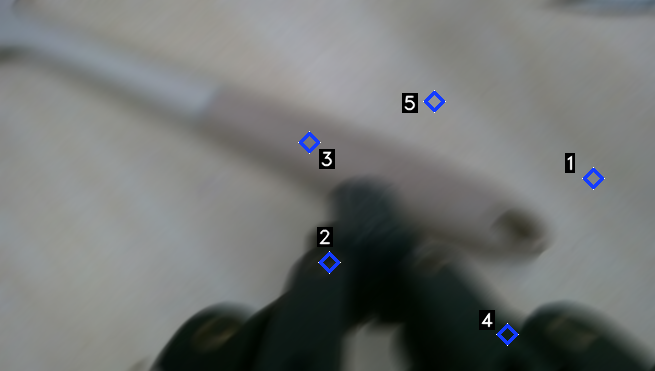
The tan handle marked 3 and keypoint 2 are 2 inches apart.
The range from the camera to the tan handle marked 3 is 4 inches.
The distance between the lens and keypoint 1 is 5 inches.
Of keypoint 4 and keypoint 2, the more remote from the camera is keypoint 2.
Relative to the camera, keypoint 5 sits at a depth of 5 inches.
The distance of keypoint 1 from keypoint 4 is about 4 inches.
